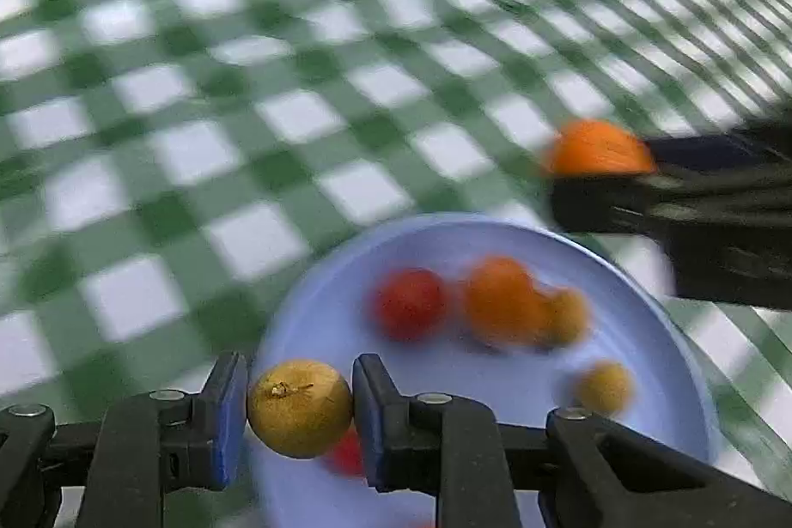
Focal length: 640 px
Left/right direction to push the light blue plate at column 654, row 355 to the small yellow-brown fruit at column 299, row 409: left.
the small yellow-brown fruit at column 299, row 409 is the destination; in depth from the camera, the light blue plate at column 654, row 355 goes closer
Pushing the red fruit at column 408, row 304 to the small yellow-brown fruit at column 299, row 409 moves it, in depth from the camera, closer
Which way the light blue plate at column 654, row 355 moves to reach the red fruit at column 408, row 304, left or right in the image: left.
